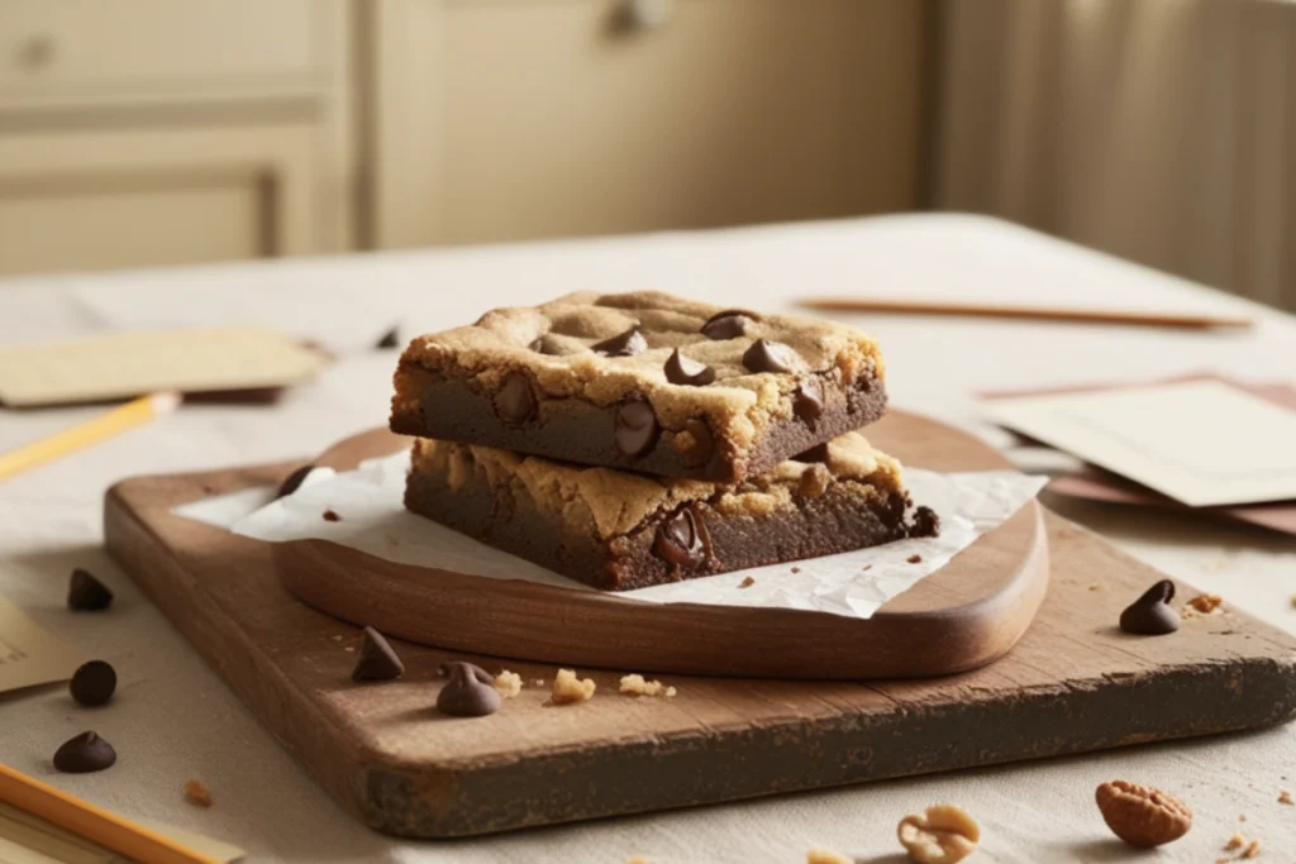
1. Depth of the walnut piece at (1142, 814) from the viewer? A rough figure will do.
The distance from the camera to the walnut piece at (1142, 814) is 18 in.
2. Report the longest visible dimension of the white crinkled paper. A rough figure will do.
Measured along its longest side, the white crinkled paper is about 6 in.
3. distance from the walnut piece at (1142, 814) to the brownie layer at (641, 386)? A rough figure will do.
The brownie layer at (641, 386) lies at a distance from the walnut piece at (1142, 814) of about 5 in.
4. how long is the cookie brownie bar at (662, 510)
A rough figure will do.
The physical length of the cookie brownie bar at (662, 510) comes to roughly 4 in.
